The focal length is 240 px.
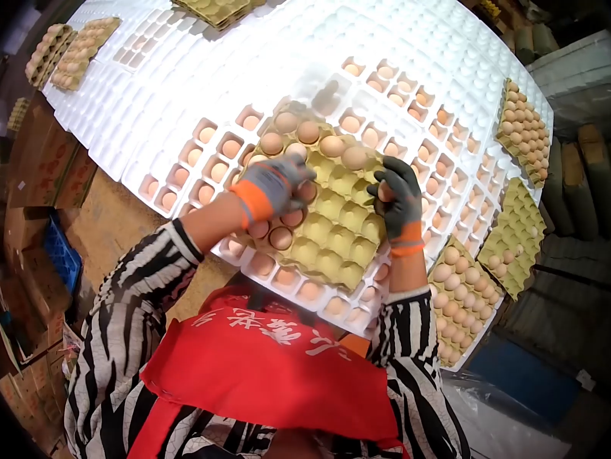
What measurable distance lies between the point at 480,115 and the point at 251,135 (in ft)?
2.072

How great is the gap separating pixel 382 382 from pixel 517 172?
741mm

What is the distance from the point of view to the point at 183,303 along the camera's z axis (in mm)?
1312

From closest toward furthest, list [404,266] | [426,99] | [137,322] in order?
[137,322] < [404,266] < [426,99]

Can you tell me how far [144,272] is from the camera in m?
0.239

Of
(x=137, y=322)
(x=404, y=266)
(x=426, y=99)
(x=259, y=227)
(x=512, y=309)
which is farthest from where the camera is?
(x=512, y=309)

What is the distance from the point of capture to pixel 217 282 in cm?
129.5

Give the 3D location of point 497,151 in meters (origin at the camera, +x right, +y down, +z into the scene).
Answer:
(0.575, -0.231, 0.497)

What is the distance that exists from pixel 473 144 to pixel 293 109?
0.490 m

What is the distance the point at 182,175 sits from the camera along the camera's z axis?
0.456m

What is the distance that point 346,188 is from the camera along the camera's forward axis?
433mm

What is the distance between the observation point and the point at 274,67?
0.439 meters

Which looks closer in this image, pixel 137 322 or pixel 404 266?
pixel 137 322

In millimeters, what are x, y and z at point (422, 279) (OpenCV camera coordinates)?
(184, 80, 334)

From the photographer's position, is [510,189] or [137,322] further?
[510,189]

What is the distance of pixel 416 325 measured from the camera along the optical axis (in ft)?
1.016

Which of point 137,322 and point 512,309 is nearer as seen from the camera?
point 137,322

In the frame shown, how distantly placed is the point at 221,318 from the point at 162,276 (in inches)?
3.74

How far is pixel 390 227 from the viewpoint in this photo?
0.352 m

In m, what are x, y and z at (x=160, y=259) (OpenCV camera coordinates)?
(-0.182, 0.039, 0.252)

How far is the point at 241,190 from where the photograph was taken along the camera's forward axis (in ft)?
1.007

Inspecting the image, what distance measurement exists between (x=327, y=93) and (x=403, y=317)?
456mm

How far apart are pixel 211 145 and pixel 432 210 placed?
0.519 metres
